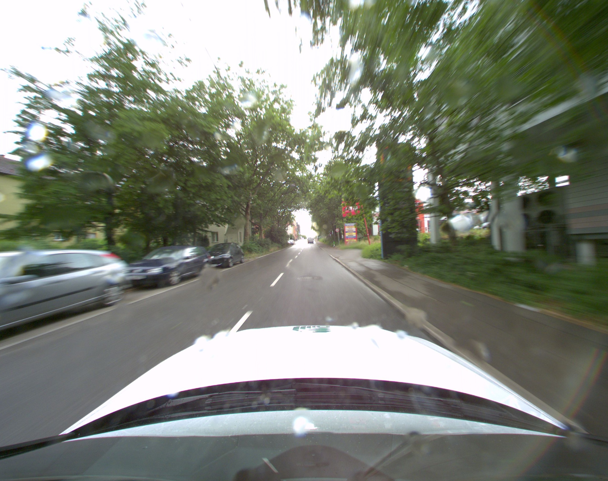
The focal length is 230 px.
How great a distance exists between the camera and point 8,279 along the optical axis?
3.87 metres

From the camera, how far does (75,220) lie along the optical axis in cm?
1343

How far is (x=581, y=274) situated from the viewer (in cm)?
402

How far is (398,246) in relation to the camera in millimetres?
12651

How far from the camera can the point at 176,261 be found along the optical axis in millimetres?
8752

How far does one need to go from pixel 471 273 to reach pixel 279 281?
5.99 metres

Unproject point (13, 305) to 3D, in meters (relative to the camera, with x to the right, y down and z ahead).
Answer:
(-5.05, 1.12, 3.89)

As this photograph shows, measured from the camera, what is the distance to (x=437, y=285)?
6.56m

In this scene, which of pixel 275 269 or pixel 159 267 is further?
pixel 275 269

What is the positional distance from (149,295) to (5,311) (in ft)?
10.3

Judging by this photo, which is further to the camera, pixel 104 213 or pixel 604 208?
pixel 104 213

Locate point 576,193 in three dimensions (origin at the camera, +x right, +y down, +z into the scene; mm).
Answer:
(13066, -2189, 11072)

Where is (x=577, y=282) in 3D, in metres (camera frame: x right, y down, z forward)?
(4.82, 0.77, 4.06)

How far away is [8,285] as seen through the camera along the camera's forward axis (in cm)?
386

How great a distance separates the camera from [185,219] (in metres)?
22.7

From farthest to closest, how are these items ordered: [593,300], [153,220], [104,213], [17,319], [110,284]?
1. [153,220]
2. [104,213]
3. [110,284]
4. [17,319]
5. [593,300]

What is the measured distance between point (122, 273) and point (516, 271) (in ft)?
31.8

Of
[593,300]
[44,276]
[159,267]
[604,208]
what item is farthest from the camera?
[604,208]

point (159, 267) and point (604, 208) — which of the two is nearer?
point (159, 267)

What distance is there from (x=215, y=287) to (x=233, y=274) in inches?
123

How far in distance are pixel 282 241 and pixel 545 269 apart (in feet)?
119

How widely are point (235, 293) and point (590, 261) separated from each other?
8037mm

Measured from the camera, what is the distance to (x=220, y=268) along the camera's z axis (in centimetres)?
1351
